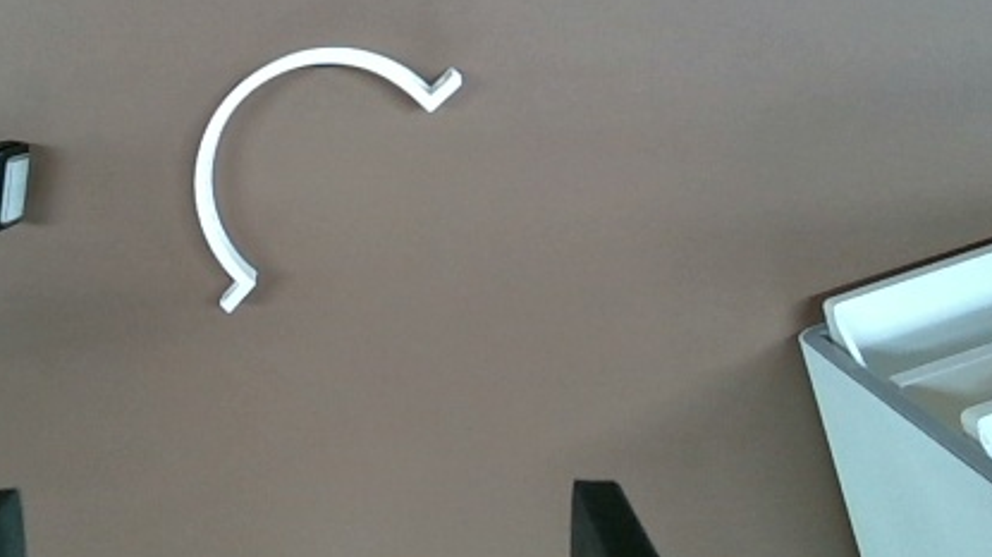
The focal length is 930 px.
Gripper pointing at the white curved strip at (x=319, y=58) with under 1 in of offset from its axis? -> no
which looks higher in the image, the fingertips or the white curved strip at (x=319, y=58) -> the white curved strip at (x=319, y=58)
